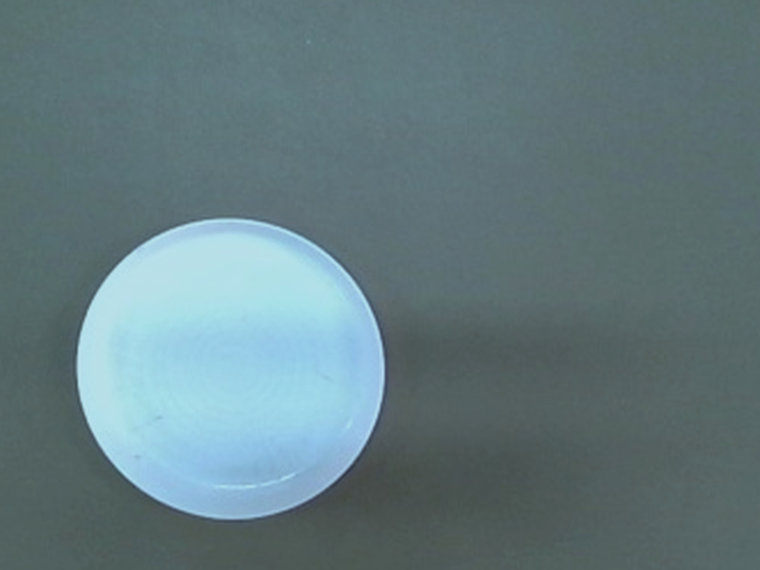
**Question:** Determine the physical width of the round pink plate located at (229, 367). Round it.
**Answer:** ~7 inches

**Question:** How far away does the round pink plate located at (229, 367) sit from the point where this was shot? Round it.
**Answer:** ~22 inches

